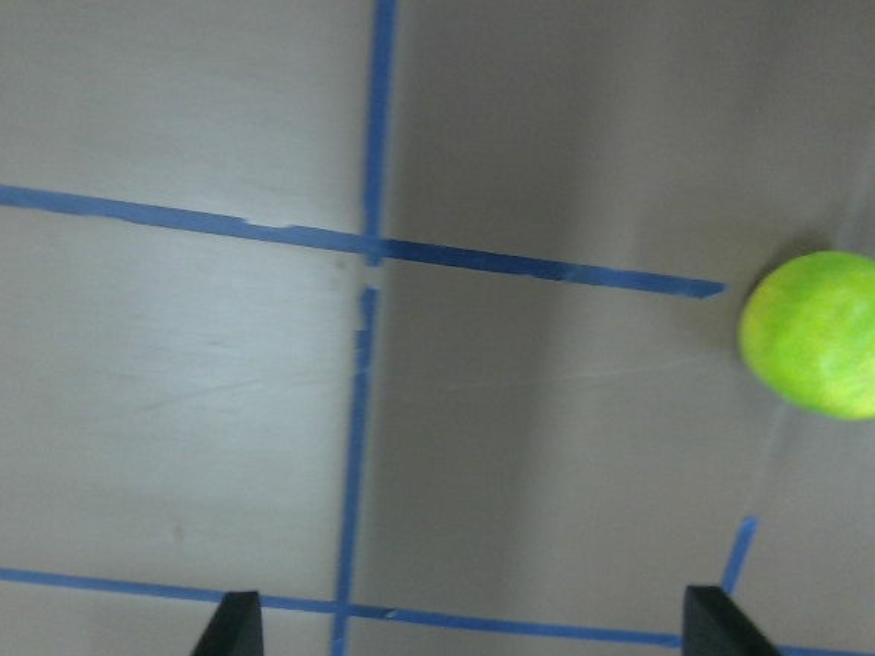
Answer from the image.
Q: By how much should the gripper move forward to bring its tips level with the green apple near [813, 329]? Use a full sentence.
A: The approach depth from the fingertips to the green apple near [813, 329] is about 0.17m.
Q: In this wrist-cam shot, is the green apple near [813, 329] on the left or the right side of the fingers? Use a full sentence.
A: For alignment with the green apple near [813, 329], the direction of travel is right.
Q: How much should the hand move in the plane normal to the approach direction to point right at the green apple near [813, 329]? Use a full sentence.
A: The sideways and vertical offset from the gripper's axis to the green apple near [813, 329] is 0.17m to the right and 0.05m up.
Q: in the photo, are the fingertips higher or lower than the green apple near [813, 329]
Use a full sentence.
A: The fingertips are lower in the photo.
